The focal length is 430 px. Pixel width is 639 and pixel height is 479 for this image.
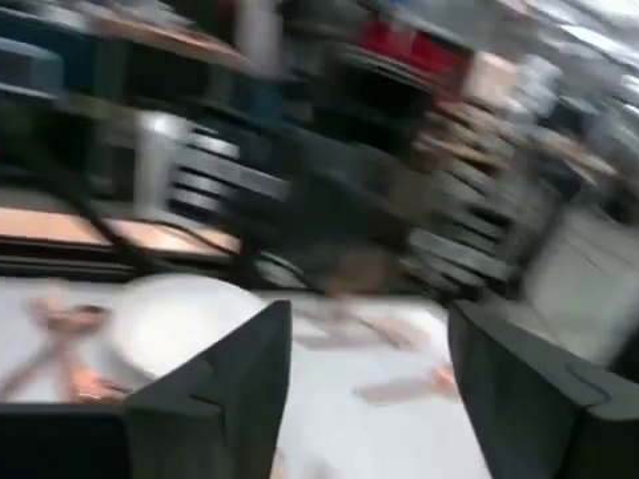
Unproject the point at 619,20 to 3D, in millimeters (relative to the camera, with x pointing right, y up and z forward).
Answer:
(2597, 1895, 3647)

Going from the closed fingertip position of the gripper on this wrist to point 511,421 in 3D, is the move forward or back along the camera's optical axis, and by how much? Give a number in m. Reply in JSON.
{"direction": "back", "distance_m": 0.036}

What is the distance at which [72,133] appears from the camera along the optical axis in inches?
89.39

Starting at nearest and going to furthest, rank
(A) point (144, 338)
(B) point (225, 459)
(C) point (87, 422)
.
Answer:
(C) point (87, 422) < (B) point (225, 459) < (A) point (144, 338)

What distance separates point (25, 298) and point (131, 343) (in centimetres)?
14.1

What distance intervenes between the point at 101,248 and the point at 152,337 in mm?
179

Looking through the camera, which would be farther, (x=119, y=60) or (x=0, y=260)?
(x=119, y=60)

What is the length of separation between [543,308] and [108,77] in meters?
3.026

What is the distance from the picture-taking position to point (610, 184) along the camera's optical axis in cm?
393.2

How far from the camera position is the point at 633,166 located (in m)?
3.854

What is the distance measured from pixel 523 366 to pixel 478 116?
379.1 cm

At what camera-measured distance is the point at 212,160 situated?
0.214 m

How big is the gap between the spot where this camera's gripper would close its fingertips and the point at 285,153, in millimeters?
113

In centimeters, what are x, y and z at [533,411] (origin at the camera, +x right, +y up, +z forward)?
(3.4, -2.7, 6.7)

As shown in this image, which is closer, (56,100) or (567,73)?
(56,100)

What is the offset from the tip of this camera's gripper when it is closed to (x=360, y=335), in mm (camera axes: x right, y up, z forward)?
(47, -121, 513)

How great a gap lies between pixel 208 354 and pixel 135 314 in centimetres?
46.8

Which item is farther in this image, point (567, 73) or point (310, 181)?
point (567, 73)

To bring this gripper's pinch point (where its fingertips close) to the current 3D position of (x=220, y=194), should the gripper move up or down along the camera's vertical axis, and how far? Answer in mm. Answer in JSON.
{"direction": "up", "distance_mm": 41}

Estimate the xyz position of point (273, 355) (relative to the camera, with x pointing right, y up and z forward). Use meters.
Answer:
(-0.009, -0.023, 0.085)

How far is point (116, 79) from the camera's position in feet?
7.318

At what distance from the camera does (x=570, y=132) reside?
3788 mm

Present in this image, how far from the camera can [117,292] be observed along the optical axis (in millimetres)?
543

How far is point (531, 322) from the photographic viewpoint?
2716 mm

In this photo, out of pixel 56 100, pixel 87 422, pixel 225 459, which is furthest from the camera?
pixel 56 100

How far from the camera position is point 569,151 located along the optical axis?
12.091 ft

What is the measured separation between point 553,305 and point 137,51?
3.069 meters
